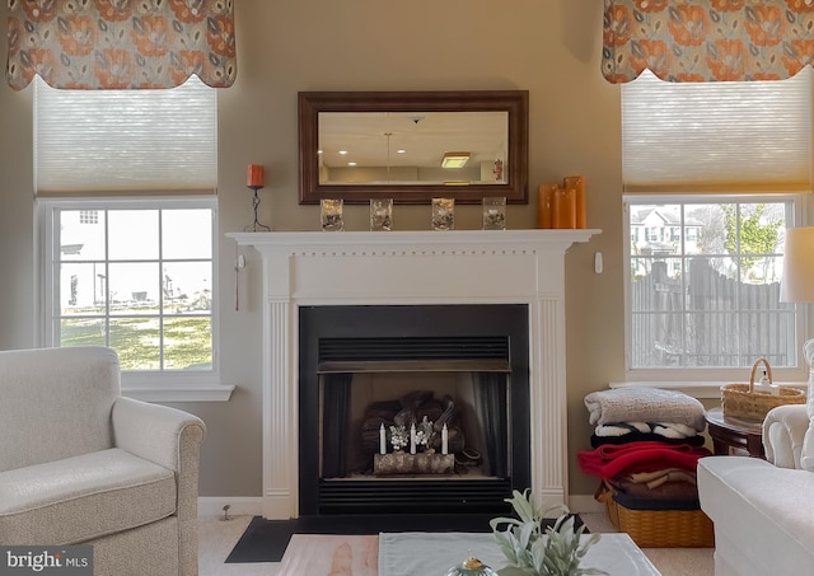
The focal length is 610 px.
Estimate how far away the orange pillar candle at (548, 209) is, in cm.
296.5
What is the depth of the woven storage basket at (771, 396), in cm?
253.3
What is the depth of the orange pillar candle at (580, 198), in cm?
294.7
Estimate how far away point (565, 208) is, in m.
2.914
